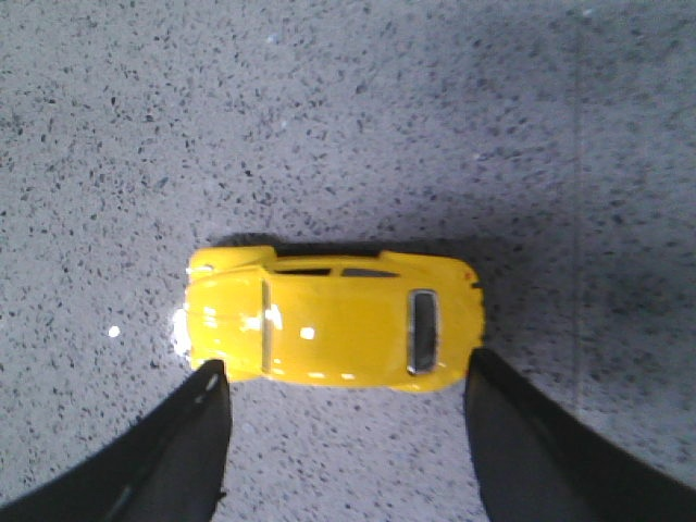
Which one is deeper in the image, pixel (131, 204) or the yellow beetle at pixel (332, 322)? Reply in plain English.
Comparing the yellow beetle at pixel (332, 322) with pixel (131, 204), the object at greater depth is pixel (131, 204).
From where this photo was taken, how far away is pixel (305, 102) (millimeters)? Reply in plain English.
The z-distance from the camera to pixel (305, 102) is 199 mm.
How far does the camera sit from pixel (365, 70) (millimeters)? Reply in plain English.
The camera is separated from pixel (365, 70) by 196 mm.
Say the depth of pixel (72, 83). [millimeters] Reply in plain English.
Pixel (72, 83) has a depth from the camera of 212 mm.
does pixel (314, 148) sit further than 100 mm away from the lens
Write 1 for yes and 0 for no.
1
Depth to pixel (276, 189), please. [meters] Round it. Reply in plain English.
Pixel (276, 189) has a depth from the camera of 0.20 m.
